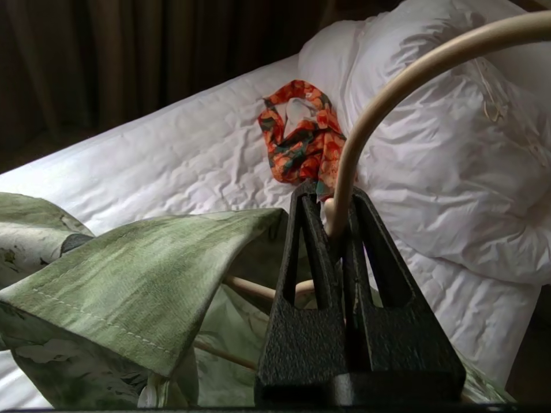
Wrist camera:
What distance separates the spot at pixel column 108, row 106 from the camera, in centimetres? ~173.5 cm
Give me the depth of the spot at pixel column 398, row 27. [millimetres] ~1025 mm
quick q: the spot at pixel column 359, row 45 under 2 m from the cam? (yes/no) Yes
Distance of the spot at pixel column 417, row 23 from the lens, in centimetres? ~99.2 cm
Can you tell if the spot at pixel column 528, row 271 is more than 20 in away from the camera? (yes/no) Yes
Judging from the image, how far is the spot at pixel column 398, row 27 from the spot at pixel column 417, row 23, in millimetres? ~54 mm
